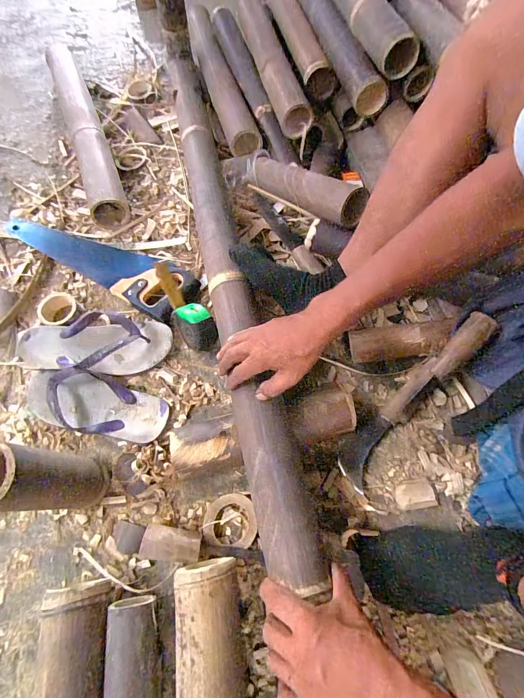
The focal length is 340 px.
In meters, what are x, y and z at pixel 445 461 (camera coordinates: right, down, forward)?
(0.277, 0.171, 0.509)

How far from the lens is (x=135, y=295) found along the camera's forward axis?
62.7 cm

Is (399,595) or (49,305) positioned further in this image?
(49,305)

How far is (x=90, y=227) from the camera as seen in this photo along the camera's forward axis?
73.2 cm

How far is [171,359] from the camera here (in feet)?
1.98

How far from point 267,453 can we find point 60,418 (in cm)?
34.5

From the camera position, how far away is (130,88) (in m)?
0.90

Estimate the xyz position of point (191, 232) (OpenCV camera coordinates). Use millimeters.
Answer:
(-151, -249, 720)

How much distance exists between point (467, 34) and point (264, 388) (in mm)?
704

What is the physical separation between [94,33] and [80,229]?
81.7 centimetres

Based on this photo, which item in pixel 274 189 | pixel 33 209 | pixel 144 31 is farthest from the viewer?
pixel 144 31

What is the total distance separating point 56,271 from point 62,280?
0.02 meters

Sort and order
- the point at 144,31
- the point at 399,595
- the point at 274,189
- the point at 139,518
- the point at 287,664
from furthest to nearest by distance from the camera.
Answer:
the point at 144,31 → the point at 274,189 → the point at 139,518 → the point at 399,595 → the point at 287,664

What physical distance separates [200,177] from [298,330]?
425 mm

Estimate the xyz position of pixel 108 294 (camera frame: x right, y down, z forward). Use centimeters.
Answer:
(-30.1, -10.6, 66.0)

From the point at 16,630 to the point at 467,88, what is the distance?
46.25 inches

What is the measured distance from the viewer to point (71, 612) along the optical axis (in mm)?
391

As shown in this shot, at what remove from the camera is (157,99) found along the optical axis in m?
0.89

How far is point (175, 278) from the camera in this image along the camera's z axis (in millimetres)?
660

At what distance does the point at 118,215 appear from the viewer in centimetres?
71.1

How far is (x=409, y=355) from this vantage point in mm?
550

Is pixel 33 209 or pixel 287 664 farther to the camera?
pixel 33 209

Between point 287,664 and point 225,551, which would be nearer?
point 287,664
